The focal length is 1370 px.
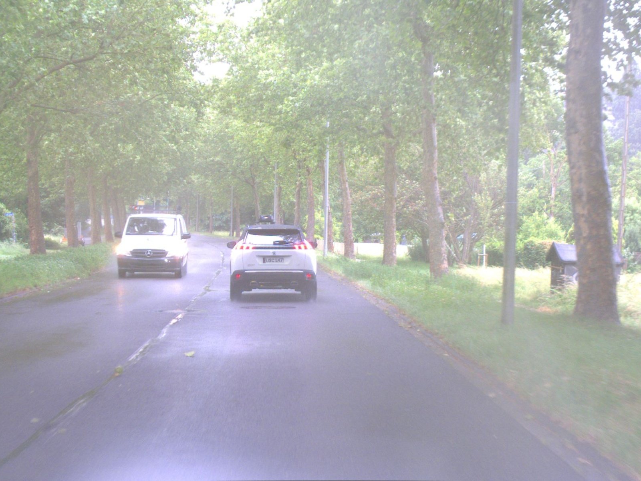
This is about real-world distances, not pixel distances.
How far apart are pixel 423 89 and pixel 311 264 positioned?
14.8 meters

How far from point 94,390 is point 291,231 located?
14608 millimetres

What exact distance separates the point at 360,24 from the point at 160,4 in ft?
19.2

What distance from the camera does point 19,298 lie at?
27883 millimetres

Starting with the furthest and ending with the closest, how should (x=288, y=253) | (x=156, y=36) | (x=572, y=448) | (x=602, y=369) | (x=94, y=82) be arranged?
(x=94, y=82) > (x=156, y=36) > (x=288, y=253) > (x=602, y=369) > (x=572, y=448)

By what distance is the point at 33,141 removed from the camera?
5930 centimetres

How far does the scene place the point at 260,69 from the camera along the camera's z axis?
5172cm

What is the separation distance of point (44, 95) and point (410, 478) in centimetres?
3717

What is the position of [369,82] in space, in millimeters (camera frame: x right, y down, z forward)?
(1457, -4684, 41011)

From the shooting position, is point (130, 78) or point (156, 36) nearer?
point (156, 36)

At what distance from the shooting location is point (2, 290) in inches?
1097

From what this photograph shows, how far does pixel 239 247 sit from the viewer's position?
29.0m

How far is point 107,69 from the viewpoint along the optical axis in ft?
140

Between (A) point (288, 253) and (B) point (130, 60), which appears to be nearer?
(A) point (288, 253)

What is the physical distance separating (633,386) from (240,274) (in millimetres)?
15055

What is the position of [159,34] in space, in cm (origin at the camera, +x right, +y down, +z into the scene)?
(-466, -592, 3977)

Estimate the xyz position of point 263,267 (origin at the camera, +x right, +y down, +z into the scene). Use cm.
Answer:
(-111, 52, 2672)

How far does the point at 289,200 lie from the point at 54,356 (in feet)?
38.0

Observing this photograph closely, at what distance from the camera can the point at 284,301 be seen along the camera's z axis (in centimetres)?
2727

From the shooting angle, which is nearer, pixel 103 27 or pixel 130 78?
pixel 103 27

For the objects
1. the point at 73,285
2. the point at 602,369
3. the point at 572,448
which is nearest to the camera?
the point at 572,448

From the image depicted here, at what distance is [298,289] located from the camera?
2745cm

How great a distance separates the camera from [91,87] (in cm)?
4725
